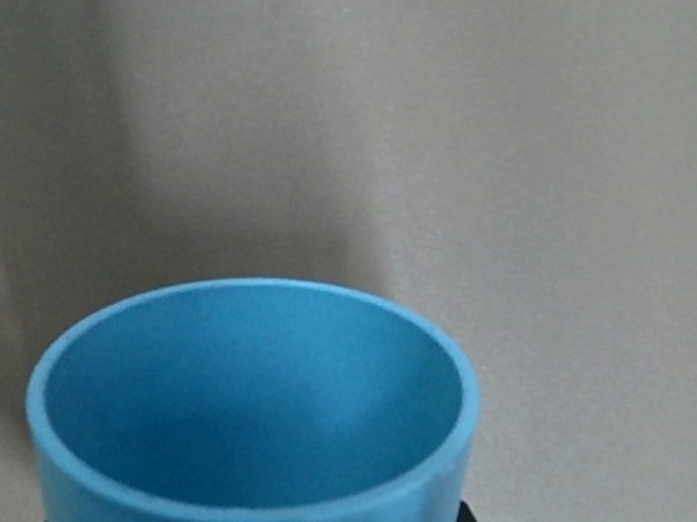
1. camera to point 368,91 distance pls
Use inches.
7.0 in.
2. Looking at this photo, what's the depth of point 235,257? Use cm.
17.7 cm.
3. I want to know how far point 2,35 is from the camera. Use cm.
15.9 cm.
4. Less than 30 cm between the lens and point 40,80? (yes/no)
Yes.
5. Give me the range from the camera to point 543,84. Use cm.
18.6 cm.
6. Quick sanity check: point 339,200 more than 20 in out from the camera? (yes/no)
No.
